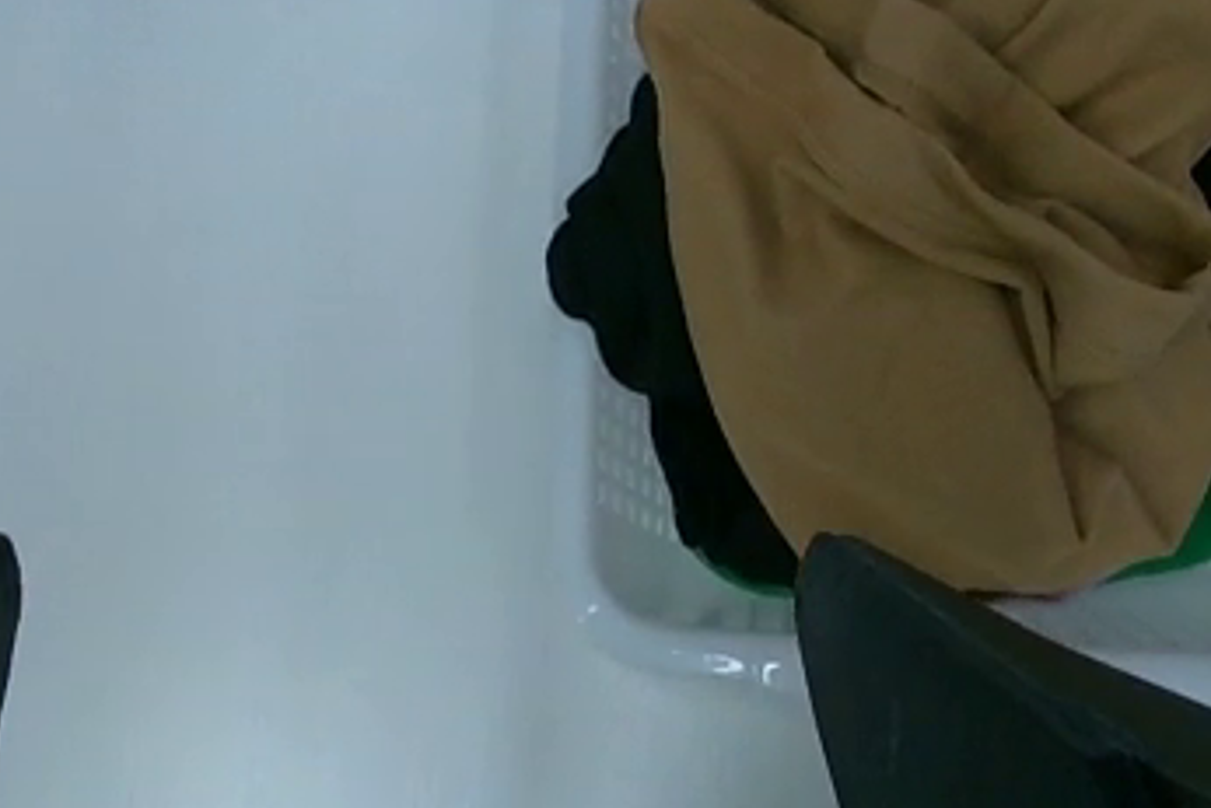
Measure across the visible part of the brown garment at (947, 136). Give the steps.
Real size ~ 14.3 cm
Edge pixels: (664, 122), (1206, 149)
Apparent size = sqrt((1206 - 664)**2 + (149 - 122)**2) = 543 px
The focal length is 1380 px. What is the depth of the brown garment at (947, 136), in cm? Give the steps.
Distance from the camera = focal length * real size / apparent size = 1380 * 14.3 / 543 = 36.3 cm
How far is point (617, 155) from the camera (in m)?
0.411
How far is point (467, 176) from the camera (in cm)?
55.9
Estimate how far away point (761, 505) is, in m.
0.406
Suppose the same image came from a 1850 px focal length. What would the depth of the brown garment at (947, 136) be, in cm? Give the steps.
Distance from the camera = focal length * real size / apparent size = 1850 * 14.3 / 543 = 48.7 cm
